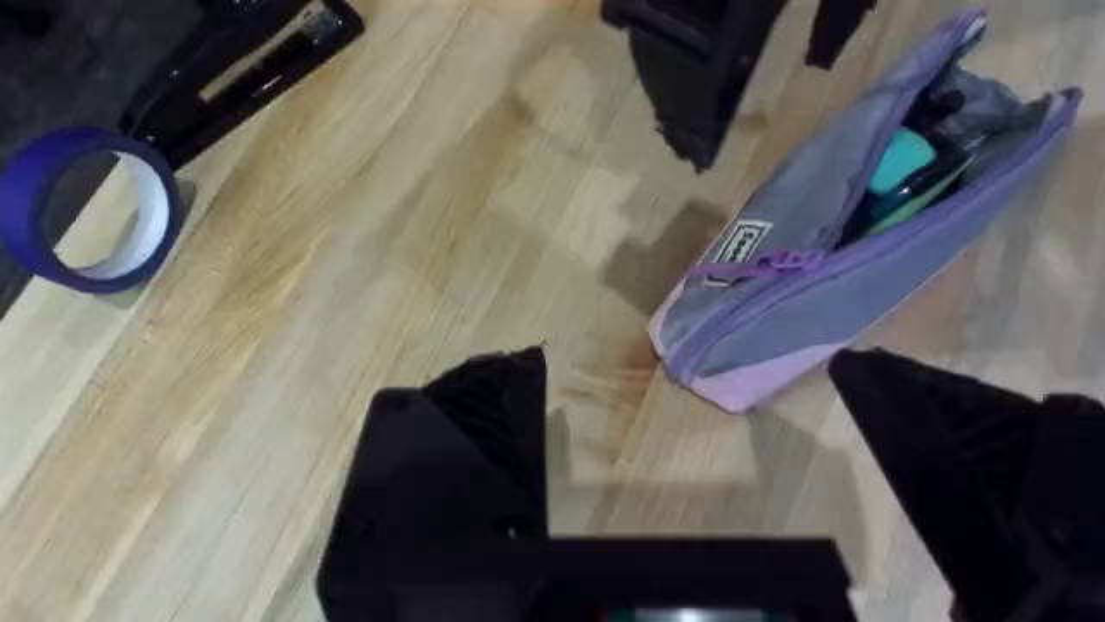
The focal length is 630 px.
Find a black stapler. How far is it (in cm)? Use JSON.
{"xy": [259, 44], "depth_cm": 42.7}
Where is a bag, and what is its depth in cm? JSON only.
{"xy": [791, 284], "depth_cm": 26.6}
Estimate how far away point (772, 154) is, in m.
0.386
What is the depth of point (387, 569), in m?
0.102
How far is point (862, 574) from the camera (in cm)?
30.8
